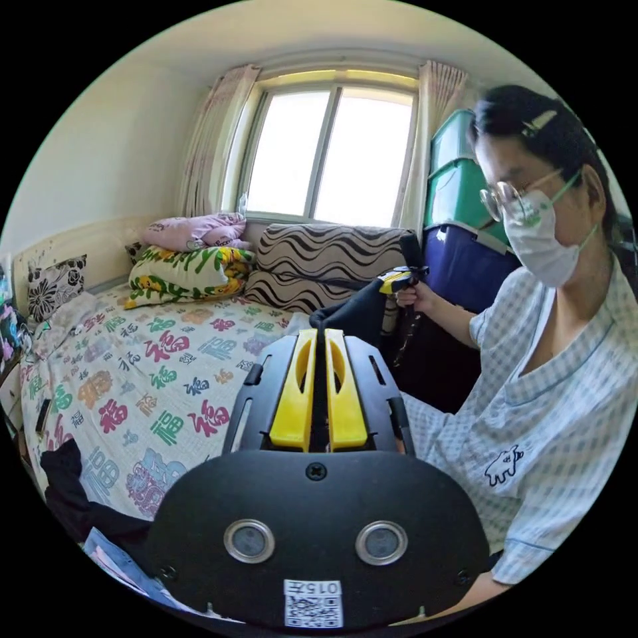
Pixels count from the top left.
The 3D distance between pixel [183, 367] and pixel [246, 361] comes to 255 mm.
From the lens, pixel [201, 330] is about 826 mm away.
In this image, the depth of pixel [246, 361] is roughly 715 mm.
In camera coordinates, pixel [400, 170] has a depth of 1127 mm.
